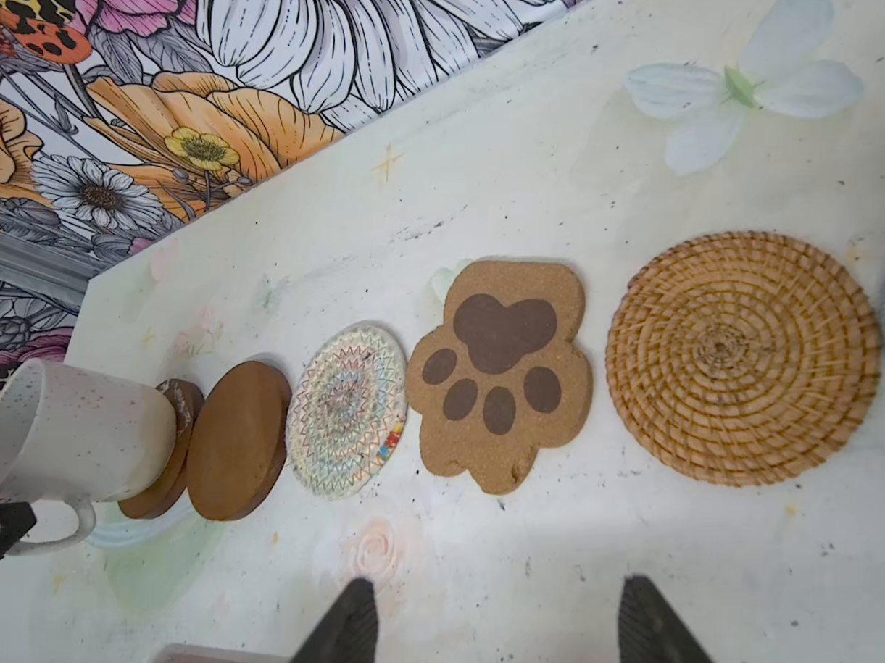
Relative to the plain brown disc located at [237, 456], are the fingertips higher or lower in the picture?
Lower.
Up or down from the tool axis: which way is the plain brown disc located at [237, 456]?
Down.
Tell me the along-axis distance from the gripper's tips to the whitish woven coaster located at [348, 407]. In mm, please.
199 millimeters.
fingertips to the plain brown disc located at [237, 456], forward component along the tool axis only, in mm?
215 millimeters.
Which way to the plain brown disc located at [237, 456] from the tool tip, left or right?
Left.
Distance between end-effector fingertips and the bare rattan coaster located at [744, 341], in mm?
163 millimeters.
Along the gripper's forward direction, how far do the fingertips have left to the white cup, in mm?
208 millimeters.
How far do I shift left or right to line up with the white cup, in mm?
Left: 284 millimeters.
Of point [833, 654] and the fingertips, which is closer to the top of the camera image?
The fingertips.
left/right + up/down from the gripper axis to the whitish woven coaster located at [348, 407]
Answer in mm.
Left: 92 millimeters and down: 99 millimeters.
